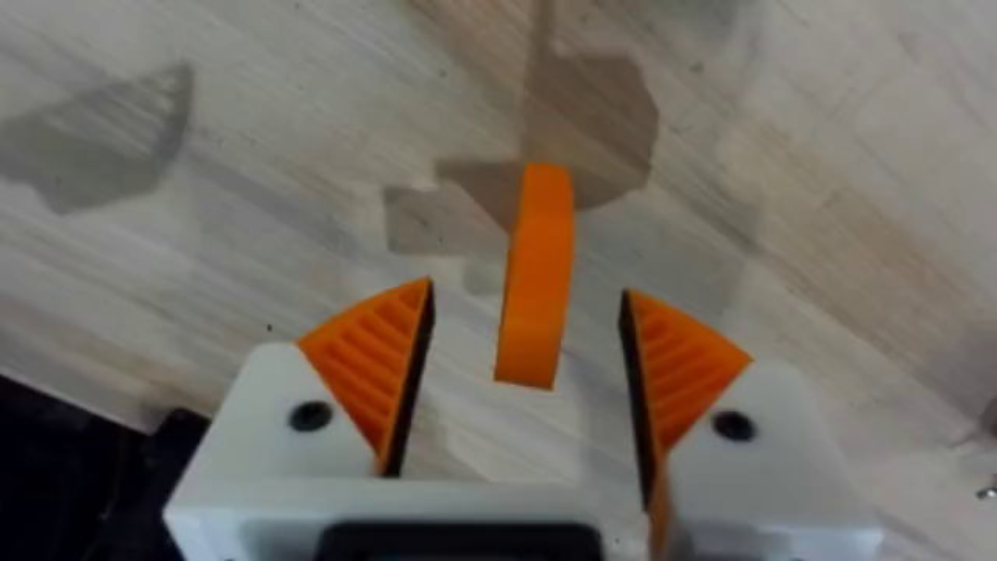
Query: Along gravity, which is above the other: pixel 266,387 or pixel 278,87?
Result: pixel 266,387
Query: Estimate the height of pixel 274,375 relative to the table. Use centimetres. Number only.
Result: 12.9
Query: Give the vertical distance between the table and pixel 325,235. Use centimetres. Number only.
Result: 0.0
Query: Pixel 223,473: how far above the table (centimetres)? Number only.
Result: 15.7
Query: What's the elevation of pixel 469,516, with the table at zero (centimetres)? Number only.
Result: 16.8
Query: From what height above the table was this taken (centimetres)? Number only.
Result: 21.8
